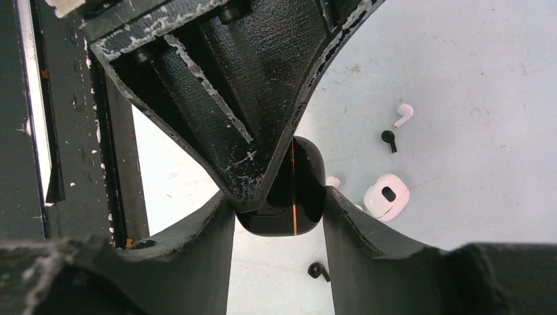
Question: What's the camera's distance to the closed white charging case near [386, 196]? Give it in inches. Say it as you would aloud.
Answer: Thirteen inches

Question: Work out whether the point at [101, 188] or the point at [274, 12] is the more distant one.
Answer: The point at [101, 188]

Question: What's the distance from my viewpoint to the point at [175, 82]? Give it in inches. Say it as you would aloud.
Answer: Three inches

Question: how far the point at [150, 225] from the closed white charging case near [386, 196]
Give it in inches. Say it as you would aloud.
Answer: Ten inches

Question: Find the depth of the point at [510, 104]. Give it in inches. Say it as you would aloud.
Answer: Fifteen inches

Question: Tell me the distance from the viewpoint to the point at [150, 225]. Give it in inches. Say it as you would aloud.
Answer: Twelve inches

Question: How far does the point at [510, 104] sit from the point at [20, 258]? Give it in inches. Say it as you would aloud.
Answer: Twenty inches

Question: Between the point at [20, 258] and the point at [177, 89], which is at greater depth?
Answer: The point at [177, 89]

